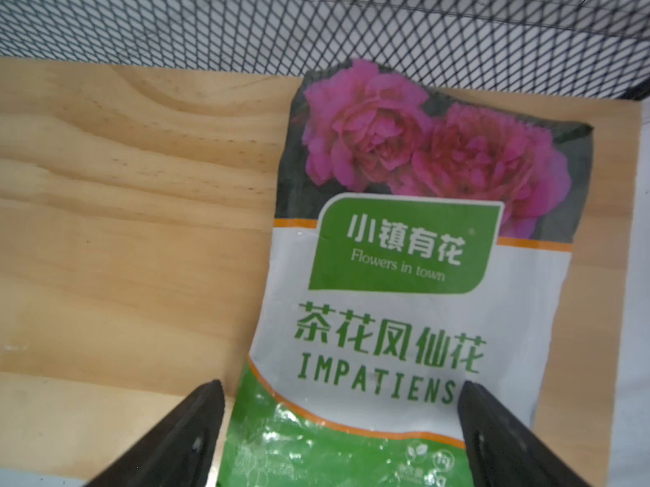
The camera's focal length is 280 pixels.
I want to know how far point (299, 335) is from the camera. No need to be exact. 3 inches
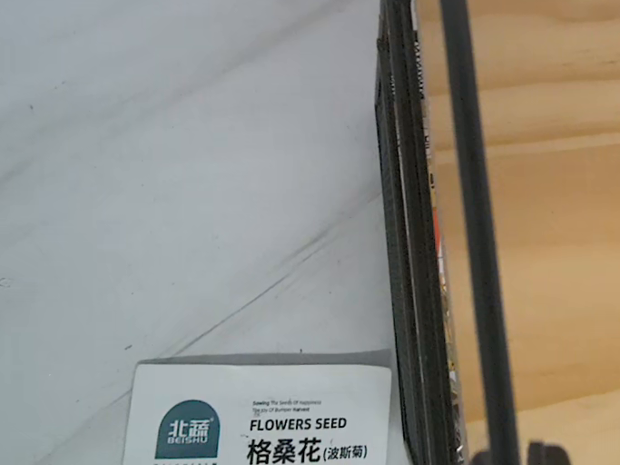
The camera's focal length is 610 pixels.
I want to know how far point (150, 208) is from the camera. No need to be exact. 13 inches
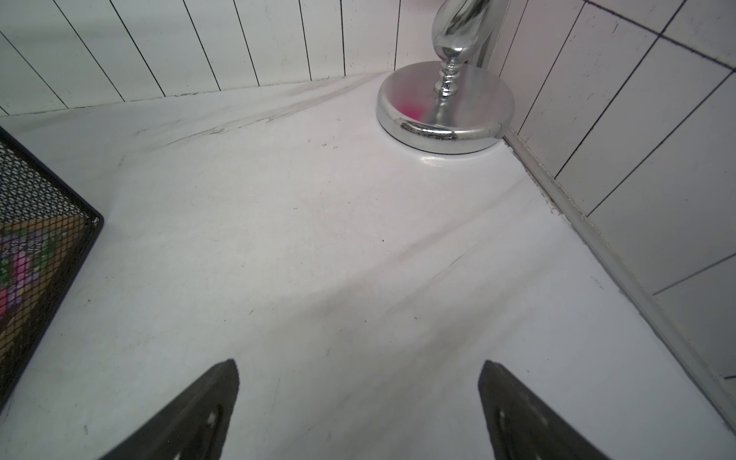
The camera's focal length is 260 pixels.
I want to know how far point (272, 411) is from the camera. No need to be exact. 6 inches
